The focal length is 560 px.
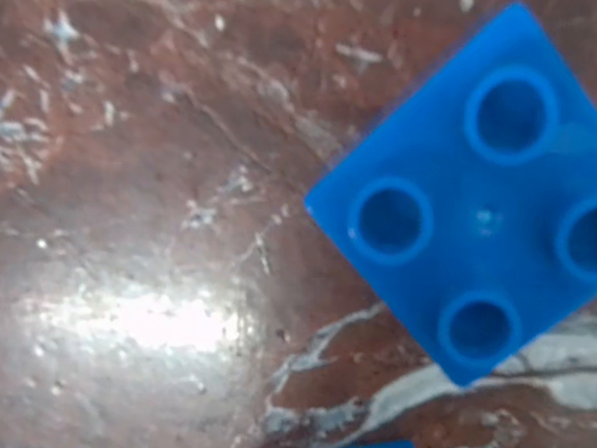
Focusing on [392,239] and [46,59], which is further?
[46,59]

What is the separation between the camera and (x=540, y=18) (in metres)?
0.077

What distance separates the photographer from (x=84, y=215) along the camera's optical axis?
95 millimetres

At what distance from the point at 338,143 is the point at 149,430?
6.1 cm

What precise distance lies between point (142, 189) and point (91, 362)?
3.2cm

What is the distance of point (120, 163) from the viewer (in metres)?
0.092

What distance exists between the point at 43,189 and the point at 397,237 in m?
0.060

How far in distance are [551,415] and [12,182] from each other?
3.78 inches

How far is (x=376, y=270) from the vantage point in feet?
0.224

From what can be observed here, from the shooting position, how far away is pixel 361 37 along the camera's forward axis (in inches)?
3.20

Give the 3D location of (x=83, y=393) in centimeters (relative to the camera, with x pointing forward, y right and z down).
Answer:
(10.4, -3.9, 2.9)

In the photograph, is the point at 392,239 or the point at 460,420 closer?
the point at 392,239

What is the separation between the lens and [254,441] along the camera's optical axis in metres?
0.102

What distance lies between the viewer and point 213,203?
0.091 meters

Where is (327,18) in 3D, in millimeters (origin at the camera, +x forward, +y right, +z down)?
(81, 4, -27)

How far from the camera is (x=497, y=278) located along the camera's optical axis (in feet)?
0.214

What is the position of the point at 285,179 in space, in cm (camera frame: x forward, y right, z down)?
(8.8, -0.2, -0.6)

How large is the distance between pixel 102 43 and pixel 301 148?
3.2cm

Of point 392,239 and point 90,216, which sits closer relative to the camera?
point 392,239

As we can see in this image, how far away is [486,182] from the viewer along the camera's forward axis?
0.210ft
